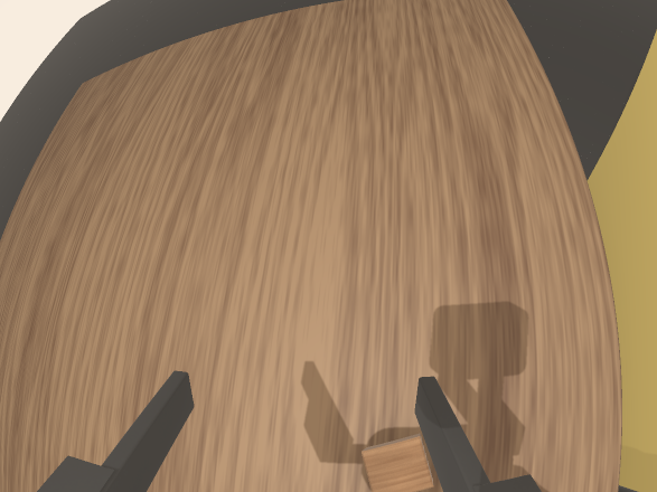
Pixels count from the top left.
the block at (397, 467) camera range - 20 centimeters
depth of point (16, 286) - 43 centimeters
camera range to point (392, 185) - 33 centimeters
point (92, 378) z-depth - 32 centimeters
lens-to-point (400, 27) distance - 44 centimeters
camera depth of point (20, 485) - 28 centimeters
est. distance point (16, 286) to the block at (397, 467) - 61 centimeters
